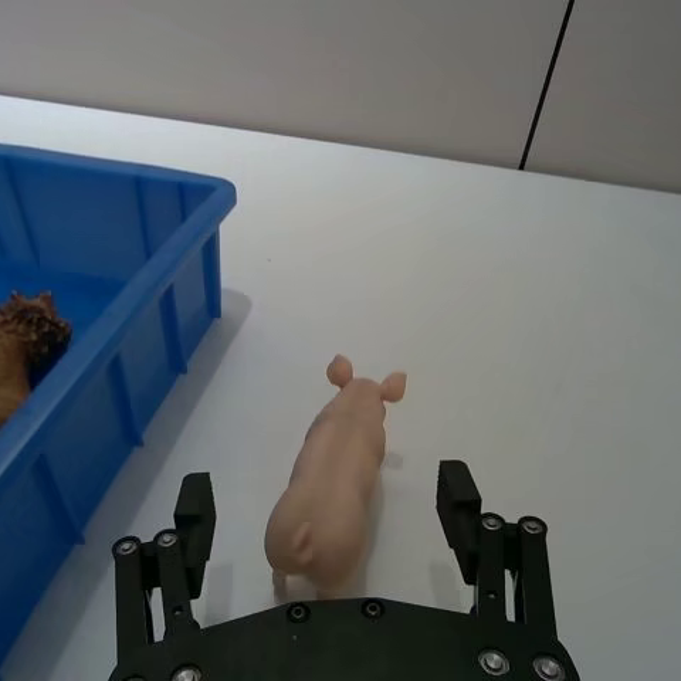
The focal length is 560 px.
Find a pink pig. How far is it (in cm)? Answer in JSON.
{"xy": [317, 532], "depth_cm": 15.8}
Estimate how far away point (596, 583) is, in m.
0.20
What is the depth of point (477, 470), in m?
0.24
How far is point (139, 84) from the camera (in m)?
0.53
